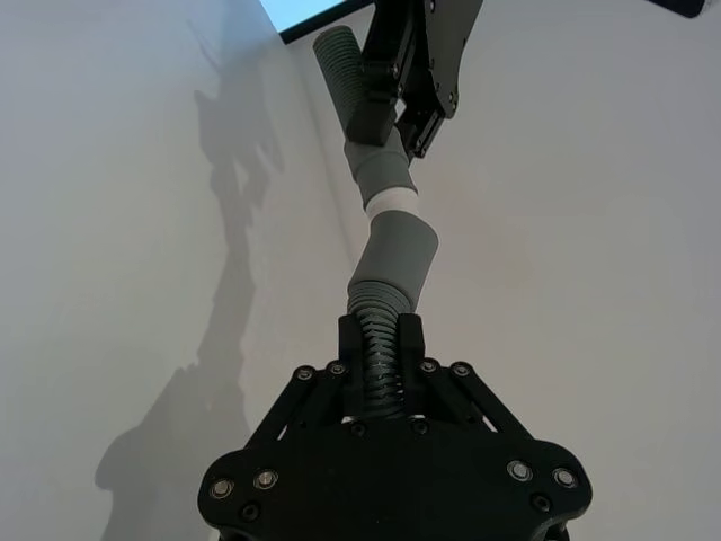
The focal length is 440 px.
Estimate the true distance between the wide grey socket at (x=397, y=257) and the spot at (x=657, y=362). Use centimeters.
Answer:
Roughly 40.0cm.
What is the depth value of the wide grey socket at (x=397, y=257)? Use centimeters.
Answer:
Roughly 18.1cm.
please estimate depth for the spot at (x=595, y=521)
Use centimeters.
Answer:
Roughly 41.3cm.
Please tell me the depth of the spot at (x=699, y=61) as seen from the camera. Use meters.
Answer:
Roughly 0.574m.
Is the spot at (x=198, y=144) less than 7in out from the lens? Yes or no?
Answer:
No.
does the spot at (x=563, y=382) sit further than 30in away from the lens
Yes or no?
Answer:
No.
